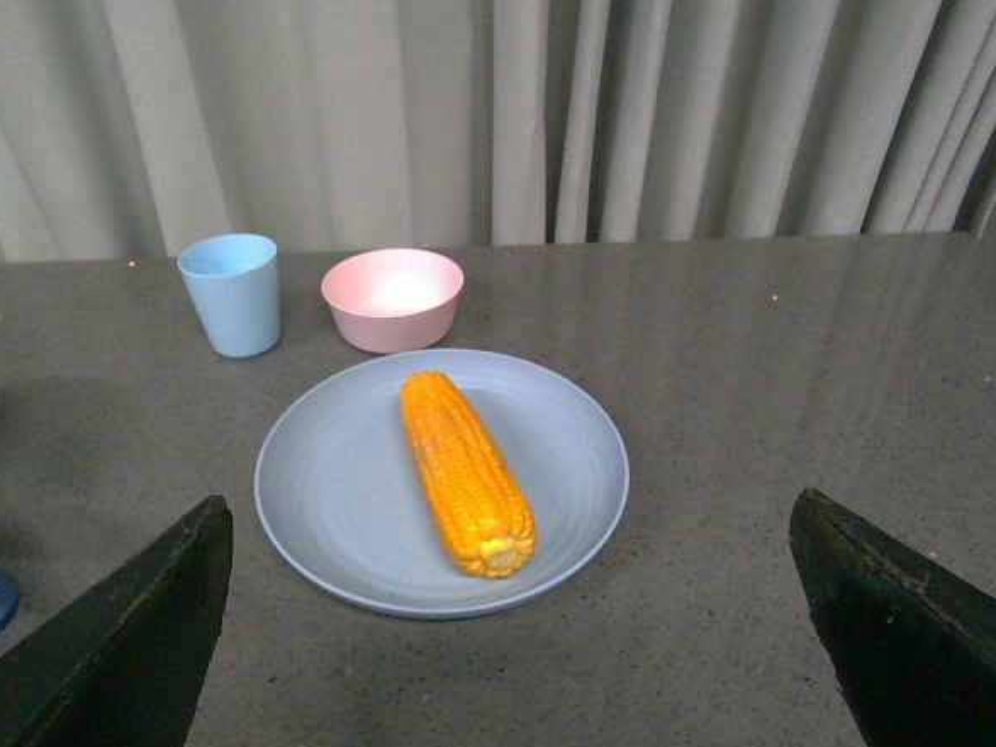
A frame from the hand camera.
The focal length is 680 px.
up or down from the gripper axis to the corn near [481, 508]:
down
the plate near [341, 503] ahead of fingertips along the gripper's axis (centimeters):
23
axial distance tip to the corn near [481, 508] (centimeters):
19
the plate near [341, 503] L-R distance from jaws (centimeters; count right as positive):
-8
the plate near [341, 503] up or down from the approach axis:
down
